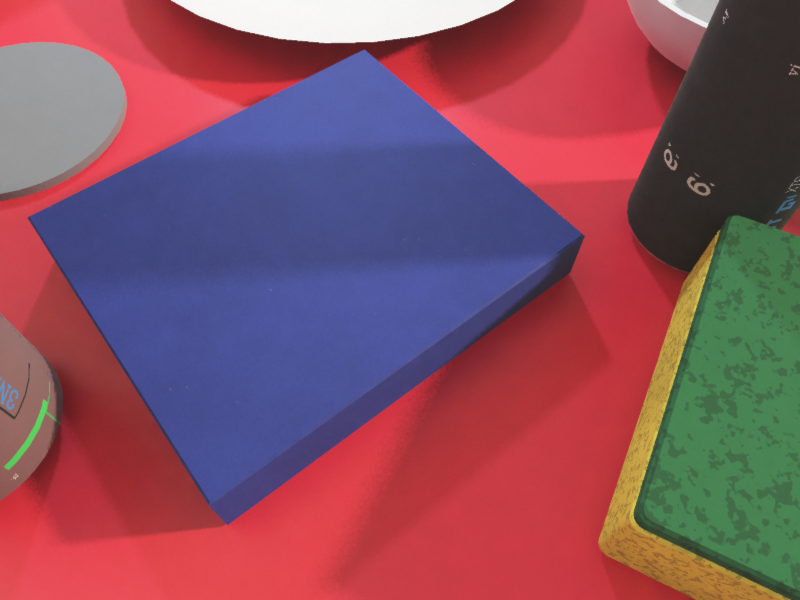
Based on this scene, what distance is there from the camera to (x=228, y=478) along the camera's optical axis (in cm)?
18.0

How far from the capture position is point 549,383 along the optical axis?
22.3 cm

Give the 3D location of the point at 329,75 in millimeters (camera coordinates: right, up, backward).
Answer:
(-29, 93, -269)

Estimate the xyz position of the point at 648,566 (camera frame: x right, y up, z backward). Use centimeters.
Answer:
(6.9, -7.5, -18.2)

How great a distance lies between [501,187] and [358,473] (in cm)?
11.3

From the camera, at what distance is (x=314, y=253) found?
221 mm

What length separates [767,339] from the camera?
0.609 feet

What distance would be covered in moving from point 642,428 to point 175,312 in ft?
0.49

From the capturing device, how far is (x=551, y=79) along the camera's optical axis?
305 mm

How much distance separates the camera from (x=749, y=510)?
16.0 centimetres

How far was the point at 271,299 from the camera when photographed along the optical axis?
211mm

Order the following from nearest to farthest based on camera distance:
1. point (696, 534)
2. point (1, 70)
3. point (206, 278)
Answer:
1. point (696, 534)
2. point (206, 278)
3. point (1, 70)

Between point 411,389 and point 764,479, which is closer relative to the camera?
point 764,479

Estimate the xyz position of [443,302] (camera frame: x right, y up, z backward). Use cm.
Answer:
(1.4, -0.1, -21.1)

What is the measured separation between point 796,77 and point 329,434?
0.531 ft

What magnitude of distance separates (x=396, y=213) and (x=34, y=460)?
140mm

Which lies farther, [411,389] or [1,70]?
[1,70]

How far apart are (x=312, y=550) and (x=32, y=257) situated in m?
0.16

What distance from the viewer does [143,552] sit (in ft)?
0.63

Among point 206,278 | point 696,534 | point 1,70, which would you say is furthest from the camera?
point 1,70

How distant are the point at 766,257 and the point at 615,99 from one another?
126mm

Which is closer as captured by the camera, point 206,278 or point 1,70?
point 206,278

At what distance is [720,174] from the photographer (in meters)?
0.20
